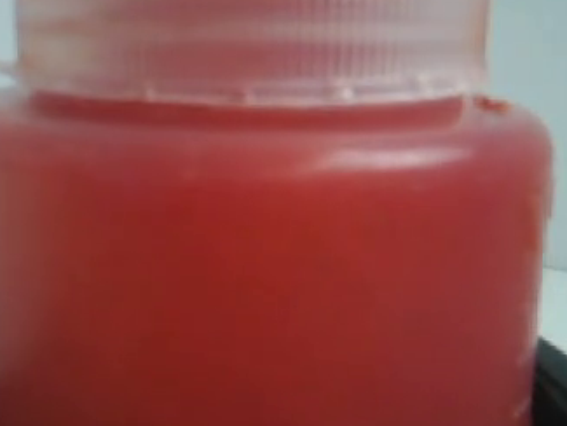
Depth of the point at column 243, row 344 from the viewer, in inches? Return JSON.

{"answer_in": 3.0}

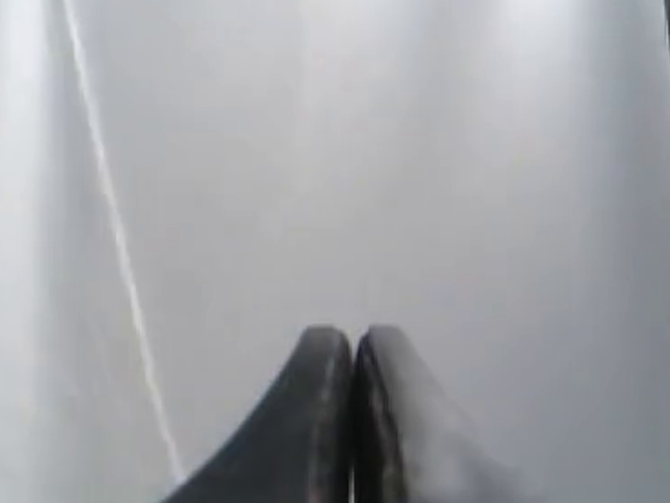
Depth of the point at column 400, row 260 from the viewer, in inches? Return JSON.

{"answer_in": 28.2}

